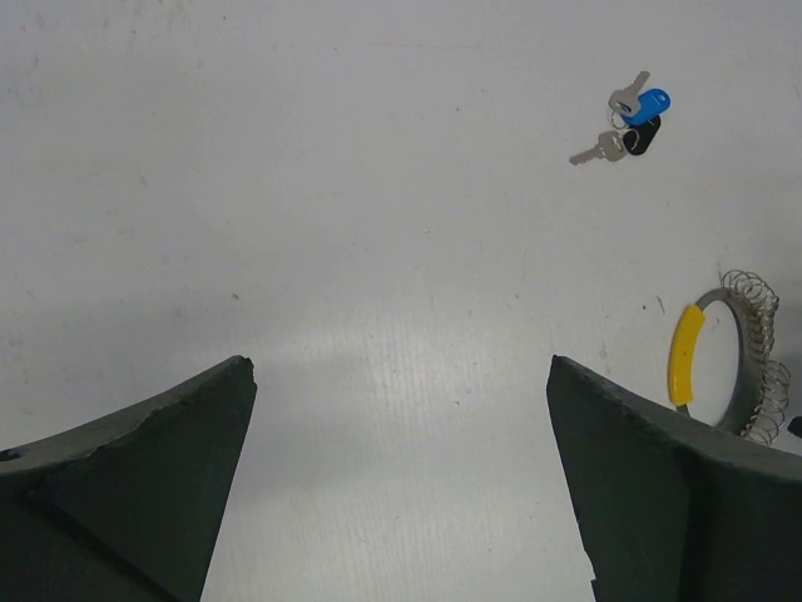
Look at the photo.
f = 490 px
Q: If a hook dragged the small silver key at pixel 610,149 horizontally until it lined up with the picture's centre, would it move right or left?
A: Left
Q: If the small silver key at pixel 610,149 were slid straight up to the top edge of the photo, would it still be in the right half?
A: Yes
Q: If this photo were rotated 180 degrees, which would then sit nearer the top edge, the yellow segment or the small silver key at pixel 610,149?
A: The yellow segment
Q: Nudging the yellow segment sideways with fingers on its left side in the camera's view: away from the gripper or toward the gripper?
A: Away from the gripper
